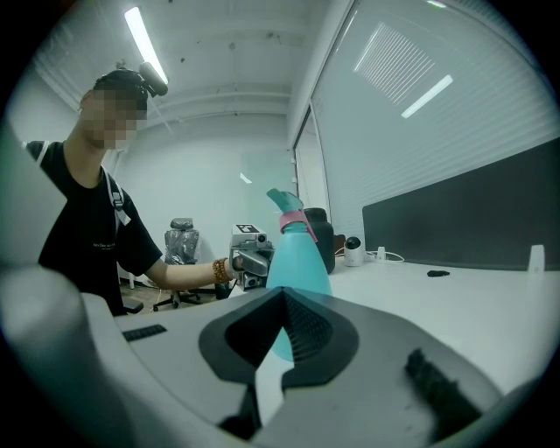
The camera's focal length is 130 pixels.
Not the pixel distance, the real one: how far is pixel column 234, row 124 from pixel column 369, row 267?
about 2912 millimeters
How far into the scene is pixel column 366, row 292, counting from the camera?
about 243 millimeters
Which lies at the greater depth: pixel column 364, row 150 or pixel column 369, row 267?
pixel column 364, row 150
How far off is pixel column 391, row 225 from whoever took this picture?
about 433 millimeters
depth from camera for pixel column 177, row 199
about 1852 millimeters
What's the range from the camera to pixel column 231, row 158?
about 2020 millimeters
